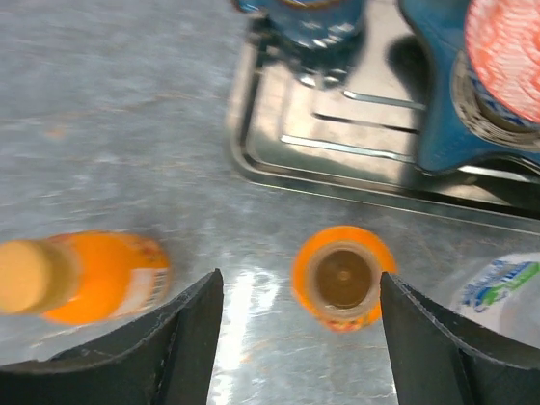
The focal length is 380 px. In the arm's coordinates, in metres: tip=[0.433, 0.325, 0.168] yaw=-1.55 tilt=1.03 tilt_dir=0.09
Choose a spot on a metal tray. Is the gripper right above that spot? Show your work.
Metal tray: at (329, 129)
Where the gripper would land: (312, 283)
Offset right in the image ≈ 0.005 m
Offset up in the image ≈ 0.124 m
Image right, in the arm's axes = (cos(yaw), sin(yaw)) = (cos(-1.55), sin(-1.55)) = (0.021, -1.000)
Image up, in the arm's axes = (-sin(yaw), cos(yaw)) = (1.000, 0.021)
Move = offset right × image right + offset up × image up = 0.005 × (0.021, -1.000) + 0.124 × (1.000, 0.021) = (0.124, -0.002) m
Goal = tip + move = (0.433, 0.325) + (0.124, -0.002) = (0.557, 0.323) m
Length of the move = √(0.124² + (-0.002)²) = 0.124 m
Lined up (within 0.02 m)? 0.124 ≥ 0.02, so no
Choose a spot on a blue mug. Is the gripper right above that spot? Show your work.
Blue mug: at (315, 23)
Where the gripper would land: (312, 283)
Offset right in the image ≈ -0.001 m
Offset up in the image ≈ 0.185 m
Image right, in the arm's axes = (cos(yaw), sin(yaw)) = (cos(-1.55), sin(-1.55)) = (0.021, -1.000)
Image up, in the arm's axes = (-sin(yaw), cos(yaw)) = (1.000, 0.021)
Move = offset right × image right + offset up × image up = -0.001 × (0.021, -1.000) + 0.185 × (1.000, 0.021) = (0.185, 0.005) m
Goal = tip + move = (0.433, 0.325) + (0.185, 0.005) = (0.618, 0.330) m
Length of the move = √(0.185² + 0.005²) = 0.185 m
Lined up (within 0.02 m)? 0.185 ≥ 0.02, so no
